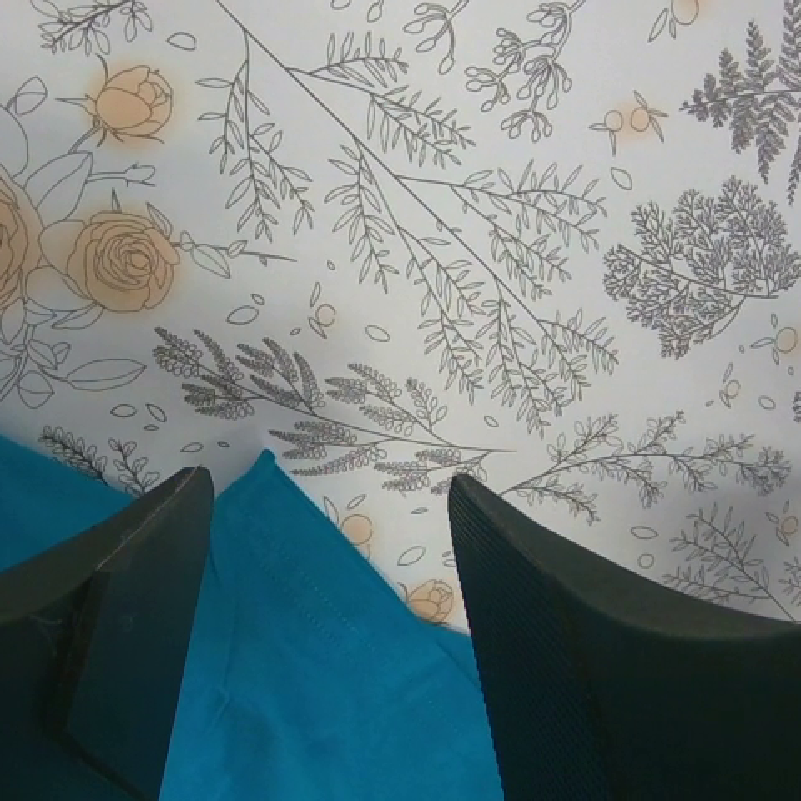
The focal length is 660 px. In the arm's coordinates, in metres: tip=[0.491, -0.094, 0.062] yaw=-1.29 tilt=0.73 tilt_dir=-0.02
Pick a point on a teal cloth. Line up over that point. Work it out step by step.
Teal cloth: pixel (322, 693)
Spot straight below the gripper: (288, 439)
Gap right in the picture ≈ 0.009 m
Gap up in the picture ≈ -0.082 m
Picture right, in the arm's axes = (cos(yaw), sin(yaw)) = (cos(-1.29), sin(-1.29)) = (0.277, -0.961)
Picture up, in the arm's axes = (-sin(yaw), cos(yaw)) = (0.961, 0.277)
Move = gap right × picture right + gap up × picture up = 0.009 × (0.277, -0.961) + (-0.082) × (0.961, 0.277) = (-0.076, -0.031) m
Goal = tip + move = (0.491, -0.094) + (-0.076, -0.031) = (0.415, -0.125) m
Length of the move = √((-0.076)² + (-0.031)²) = 0.082 m
Lined up already (within 0.02 m)? 0.082 ≥ 0.02, so no
